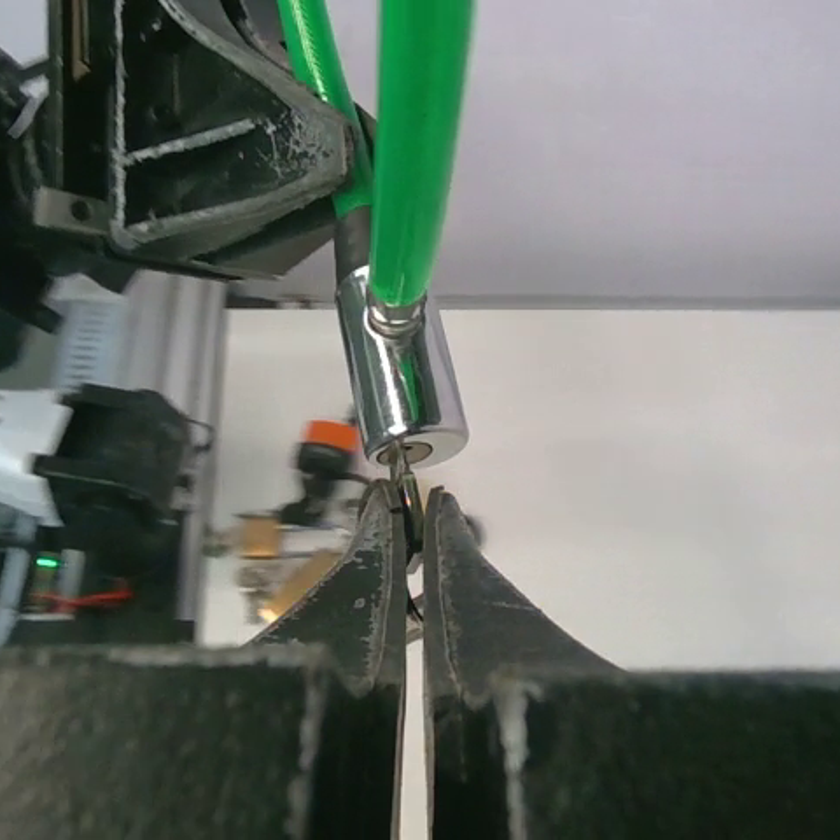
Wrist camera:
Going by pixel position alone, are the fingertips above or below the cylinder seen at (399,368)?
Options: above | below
below
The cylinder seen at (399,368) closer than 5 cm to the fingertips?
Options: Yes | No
Yes
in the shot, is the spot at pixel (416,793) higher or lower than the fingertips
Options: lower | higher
lower
